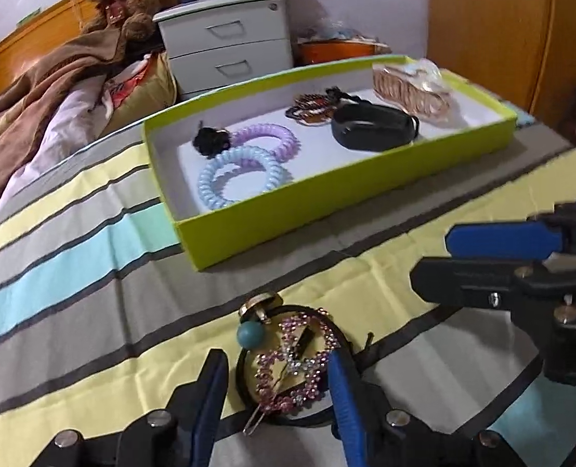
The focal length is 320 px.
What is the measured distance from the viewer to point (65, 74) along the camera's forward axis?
0.638m

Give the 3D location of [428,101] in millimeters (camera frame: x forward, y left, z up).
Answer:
(233, -116, 113)

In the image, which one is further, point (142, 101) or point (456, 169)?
point (142, 101)

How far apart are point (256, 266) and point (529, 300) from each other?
123 mm

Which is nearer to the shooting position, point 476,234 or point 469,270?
point 469,270

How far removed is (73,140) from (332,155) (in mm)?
527

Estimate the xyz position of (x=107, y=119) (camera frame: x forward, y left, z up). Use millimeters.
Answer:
(659, 433, 294)

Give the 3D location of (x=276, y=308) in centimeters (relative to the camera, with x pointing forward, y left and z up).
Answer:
(13.2, 0.5, -3.2)

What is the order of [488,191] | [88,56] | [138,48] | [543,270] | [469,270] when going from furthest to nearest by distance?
[138,48], [88,56], [488,191], [469,270], [543,270]

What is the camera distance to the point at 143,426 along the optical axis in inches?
2.54

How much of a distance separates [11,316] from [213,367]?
167mm

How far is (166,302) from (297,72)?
228 mm

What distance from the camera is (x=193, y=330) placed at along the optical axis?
136mm

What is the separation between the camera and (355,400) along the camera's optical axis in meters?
0.082

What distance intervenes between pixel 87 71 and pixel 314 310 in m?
0.881

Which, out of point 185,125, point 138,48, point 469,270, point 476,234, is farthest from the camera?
point 138,48

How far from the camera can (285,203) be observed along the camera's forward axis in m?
0.155

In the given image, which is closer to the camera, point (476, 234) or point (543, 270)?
point (543, 270)

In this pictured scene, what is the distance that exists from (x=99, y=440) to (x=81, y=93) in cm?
80.9

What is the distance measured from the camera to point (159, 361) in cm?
12.6

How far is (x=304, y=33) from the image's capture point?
1.152 metres

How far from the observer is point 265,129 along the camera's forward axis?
238mm

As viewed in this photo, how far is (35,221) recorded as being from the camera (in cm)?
21.6
